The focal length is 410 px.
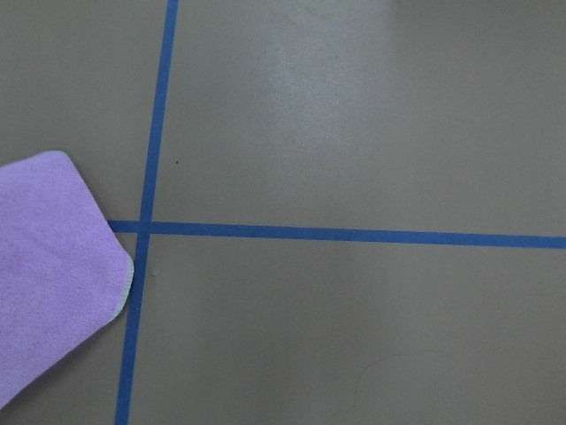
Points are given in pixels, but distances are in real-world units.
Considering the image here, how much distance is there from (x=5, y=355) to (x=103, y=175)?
14.9 cm

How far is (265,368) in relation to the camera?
314 millimetres

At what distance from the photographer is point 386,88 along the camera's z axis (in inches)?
14.51

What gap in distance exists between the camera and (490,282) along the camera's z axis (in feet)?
1.093

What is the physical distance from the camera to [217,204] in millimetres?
341

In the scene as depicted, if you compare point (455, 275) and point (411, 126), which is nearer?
point (455, 275)

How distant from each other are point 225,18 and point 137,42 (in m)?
0.083

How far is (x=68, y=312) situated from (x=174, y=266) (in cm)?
8.1

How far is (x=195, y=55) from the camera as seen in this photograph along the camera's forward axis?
371 millimetres

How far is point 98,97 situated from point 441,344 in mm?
354

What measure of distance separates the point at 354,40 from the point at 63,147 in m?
0.275

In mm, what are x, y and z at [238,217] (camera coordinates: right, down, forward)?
(-38, 5, 339)

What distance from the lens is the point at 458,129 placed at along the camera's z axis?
362mm

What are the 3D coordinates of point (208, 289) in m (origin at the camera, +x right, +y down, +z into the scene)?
(-0.060, 0.063, 0.325)

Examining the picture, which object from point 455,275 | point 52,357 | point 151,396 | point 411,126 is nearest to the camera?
point 52,357

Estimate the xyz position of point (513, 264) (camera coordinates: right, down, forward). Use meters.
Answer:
(0.189, 0.044, 0.337)

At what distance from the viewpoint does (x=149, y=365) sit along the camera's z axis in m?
0.312

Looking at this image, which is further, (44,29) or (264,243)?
(44,29)

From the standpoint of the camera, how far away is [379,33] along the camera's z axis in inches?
15.00

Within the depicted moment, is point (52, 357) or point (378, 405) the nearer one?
point (52, 357)

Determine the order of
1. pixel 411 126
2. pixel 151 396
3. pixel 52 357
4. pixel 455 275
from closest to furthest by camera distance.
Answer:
pixel 52 357, pixel 151 396, pixel 455 275, pixel 411 126

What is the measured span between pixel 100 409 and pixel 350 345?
19.4 centimetres

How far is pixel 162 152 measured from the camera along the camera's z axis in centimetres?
34.9
